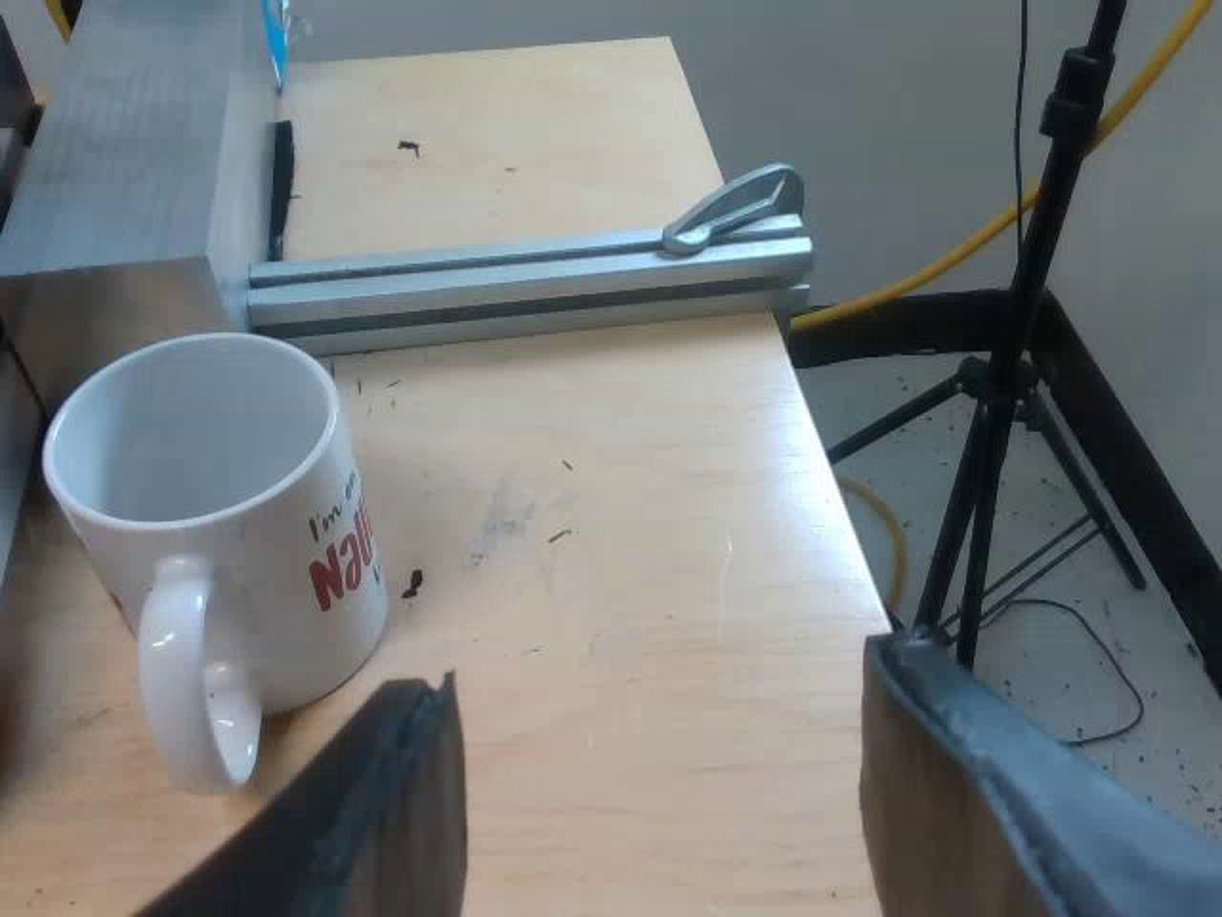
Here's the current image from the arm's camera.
### How long is the white mug from one end to the other? Answer in a sentence.
From one end to the other, the white mug is roughly 121 millimeters.

### How much distance separates the camera from the white mug? Answer in a sentence.
In camera coordinates, the white mug has a depth of 392 millimeters.

